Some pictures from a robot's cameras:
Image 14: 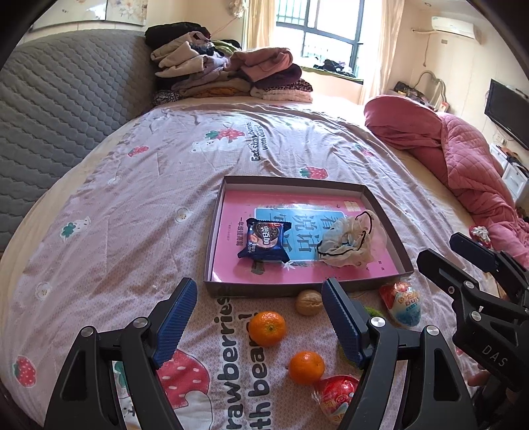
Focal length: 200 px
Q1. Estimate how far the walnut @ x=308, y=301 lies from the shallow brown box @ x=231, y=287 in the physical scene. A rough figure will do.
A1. approx. 9 cm

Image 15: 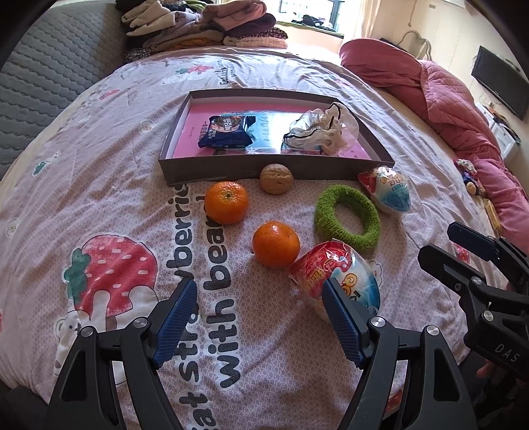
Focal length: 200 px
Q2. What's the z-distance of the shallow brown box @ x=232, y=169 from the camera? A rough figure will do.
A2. approx. 21 cm

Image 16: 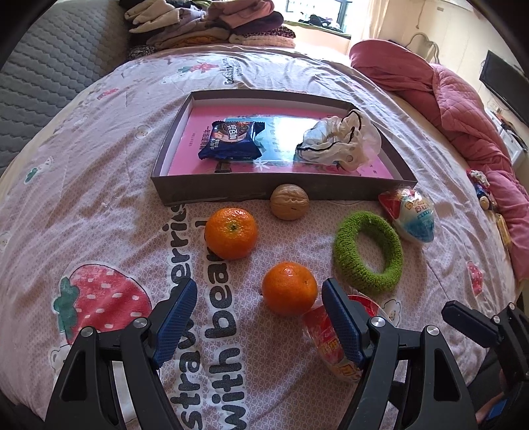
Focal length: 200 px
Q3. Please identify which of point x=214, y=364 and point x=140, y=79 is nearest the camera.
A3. point x=214, y=364

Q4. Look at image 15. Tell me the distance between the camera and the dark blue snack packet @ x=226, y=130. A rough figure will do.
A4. approx. 23 cm

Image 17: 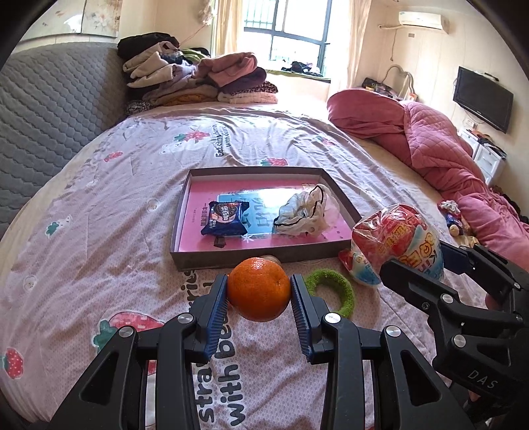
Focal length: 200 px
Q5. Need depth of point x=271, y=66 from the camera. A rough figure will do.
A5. approx. 228 cm

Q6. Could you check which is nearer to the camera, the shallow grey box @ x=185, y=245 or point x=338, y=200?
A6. the shallow grey box @ x=185, y=245

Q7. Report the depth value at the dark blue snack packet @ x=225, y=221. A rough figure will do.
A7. approx. 30 cm

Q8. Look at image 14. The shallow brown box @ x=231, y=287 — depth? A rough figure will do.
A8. approx. 23 cm

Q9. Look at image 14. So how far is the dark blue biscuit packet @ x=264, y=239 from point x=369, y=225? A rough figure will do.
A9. approx. 15 cm

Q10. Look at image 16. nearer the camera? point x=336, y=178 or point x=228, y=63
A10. point x=336, y=178

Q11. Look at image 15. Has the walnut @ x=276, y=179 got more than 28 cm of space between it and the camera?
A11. no

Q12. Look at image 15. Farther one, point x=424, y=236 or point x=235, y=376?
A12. point x=424, y=236

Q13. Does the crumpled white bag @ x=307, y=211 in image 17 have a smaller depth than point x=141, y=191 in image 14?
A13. yes

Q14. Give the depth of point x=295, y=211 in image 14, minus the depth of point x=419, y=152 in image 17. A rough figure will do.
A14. -18 cm

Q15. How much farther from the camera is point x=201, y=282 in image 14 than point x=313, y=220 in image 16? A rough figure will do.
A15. 6 cm

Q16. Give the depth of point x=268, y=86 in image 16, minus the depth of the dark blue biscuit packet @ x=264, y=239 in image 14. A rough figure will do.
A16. 10 cm

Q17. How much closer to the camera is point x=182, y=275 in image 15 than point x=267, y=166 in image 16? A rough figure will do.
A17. 7 cm

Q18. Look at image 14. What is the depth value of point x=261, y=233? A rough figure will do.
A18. approx. 29 cm

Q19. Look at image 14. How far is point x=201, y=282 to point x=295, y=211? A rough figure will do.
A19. approx. 20 cm

